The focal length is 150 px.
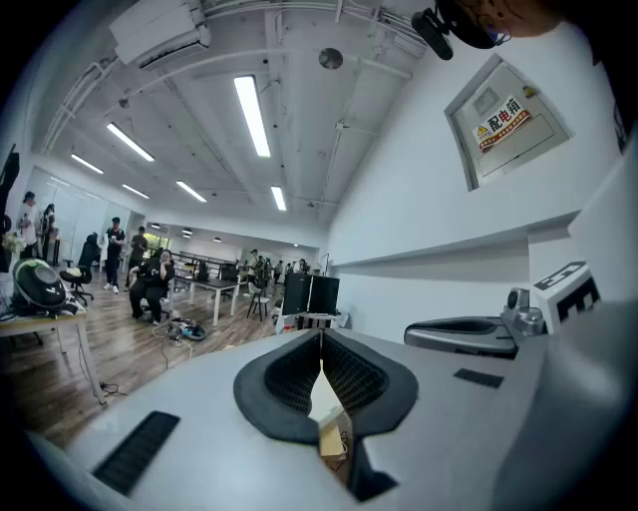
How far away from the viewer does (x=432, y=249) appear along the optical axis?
69.6cm

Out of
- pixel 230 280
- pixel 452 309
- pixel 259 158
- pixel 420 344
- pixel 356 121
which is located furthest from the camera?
pixel 230 280

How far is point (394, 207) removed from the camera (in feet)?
3.588

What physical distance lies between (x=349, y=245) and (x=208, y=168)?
423.7cm

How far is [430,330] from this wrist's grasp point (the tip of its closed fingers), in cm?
10.5

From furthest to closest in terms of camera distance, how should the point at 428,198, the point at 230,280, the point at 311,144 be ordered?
the point at 230,280 → the point at 311,144 → the point at 428,198

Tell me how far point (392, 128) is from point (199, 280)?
11.843 ft

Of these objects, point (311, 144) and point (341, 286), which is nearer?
point (311, 144)

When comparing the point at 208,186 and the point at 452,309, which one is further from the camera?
the point at 208,186

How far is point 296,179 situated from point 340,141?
5.008ft

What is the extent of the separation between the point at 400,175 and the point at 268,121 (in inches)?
87.08

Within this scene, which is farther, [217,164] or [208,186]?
[208,186]

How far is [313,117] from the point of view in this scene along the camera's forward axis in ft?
5.476

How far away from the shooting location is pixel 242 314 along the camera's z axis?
3.096 m

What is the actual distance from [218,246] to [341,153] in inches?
205.63

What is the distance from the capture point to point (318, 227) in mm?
5171

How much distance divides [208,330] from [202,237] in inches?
171.79

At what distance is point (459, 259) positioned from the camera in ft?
2.042

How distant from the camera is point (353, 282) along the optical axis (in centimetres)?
222.4

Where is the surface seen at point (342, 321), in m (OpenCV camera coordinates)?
(0.292, 0.879, 1.847)

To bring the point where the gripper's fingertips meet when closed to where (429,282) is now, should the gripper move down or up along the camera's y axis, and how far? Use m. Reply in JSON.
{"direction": "down", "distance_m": 0.126}

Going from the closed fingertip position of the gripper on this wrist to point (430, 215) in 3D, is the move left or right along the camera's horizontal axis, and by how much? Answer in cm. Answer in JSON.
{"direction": "right", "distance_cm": 58.5}

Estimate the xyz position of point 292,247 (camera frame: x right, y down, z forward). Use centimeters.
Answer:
(-98.0, -26.3, 533.1)

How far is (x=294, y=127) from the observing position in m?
1.851

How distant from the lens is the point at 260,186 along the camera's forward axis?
3.877m

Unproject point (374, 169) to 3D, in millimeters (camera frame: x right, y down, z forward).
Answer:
(651, -1020, 1605)

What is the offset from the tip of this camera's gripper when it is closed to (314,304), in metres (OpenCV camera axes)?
(-0.076, 0.587, 1.735)
